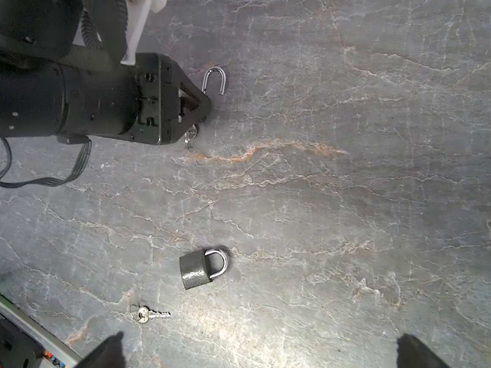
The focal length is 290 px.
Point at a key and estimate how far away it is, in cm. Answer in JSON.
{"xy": [145, 314], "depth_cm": 31.2}
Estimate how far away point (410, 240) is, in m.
0.254
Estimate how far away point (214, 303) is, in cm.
29.3
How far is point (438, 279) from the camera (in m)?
0.244
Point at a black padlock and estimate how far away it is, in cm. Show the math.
Position in the image: (194, 267)
Edge pixels: (181, 274), (228, 258)
Size in pixels = √((228 − 181)² + (274 − 258)²) = 50 px
Actual size ≈ 4.9 cm
Depth = focal length × actual size ÷ size in pixels = 290 × 4.9 ÷ 50 = 28.4 cm
